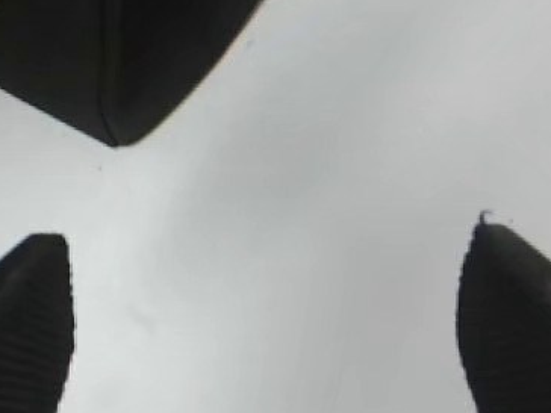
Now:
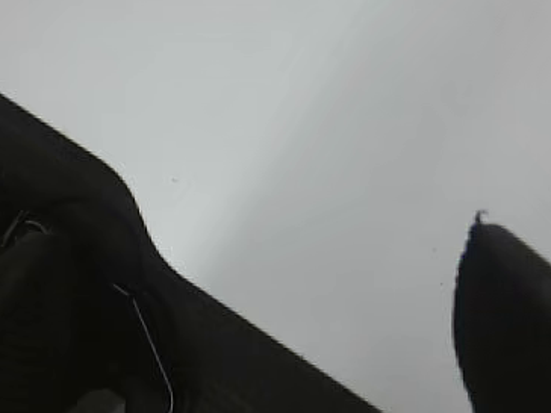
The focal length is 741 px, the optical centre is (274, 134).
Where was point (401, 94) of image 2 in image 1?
[293, 362]
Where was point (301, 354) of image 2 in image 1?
out of view
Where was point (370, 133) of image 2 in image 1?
[260, 402]
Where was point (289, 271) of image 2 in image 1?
out of view
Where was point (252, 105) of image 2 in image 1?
[145, 371]
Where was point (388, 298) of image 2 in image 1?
out of view
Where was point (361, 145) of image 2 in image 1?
out of view
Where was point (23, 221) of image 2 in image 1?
out of view
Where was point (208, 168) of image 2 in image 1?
out of view
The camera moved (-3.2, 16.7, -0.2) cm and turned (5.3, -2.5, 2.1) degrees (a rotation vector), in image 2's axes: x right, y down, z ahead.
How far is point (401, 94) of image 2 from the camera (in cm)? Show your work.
Match in image 1: (293, 362)
Lens distortion: small
Without the rotation = (293, 362) rotated by (-5.3, 2.5, -2.1) degrees = (337, 439)
Disparity in y = 439 − 94 = 345 px
Pixels from centre = 439 − 134 = 305 px
Depth = (focal length × move down − pixels from centre × move ahead) ÷ disparity = (741 × 16.7 − 305 × (-0.2)) ÷ 345 = (12374.7 − (-61)) ÷ 345 = 12435.7 ÷ 345 = 36.0 cm
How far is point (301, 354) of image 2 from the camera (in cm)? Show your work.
Match in image 1: out of view, so can't triangulate
Depth ≈ 34.3 cm
